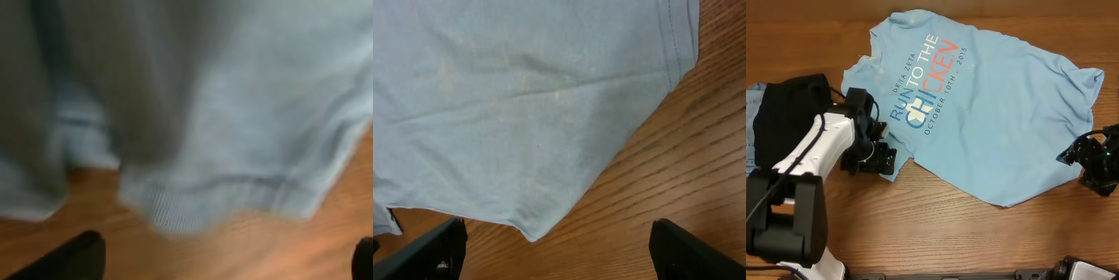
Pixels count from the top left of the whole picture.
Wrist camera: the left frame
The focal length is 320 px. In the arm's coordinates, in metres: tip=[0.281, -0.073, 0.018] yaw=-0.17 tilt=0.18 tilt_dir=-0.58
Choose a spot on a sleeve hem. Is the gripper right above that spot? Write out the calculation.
Sleeve hem: at (210, 194)
Where the gripper would land: (216, 186)
Error right in the picture ≈ -0.002 m
Error up in the picture ≈ -0.003 m
Picture right, in the arm's axes = (cos(yaw), sin(yaw)) = (cos(-0.17), sin(-0.17)) = (0.986, -0.169)
Picture up, in the arm's axes = (-sin(yaw), cos(yaw)) = (0.169, 0.986)
Move = error right × picture right + error up × picture up = -0.002 × (0.986, -0.169) + (-0.003) × (0.169, 0.986) = (-0.002, -0.003) m
Goal = tip + move = (0.281, -0.073) + (-0.002, -0.003) = (0.279, -0.076) m
Length of the move = √((-0.002)² + (-0.003)²) = 0.004 m
Lined up (within 0.02 m)? 0.004 < 0.02, so yes
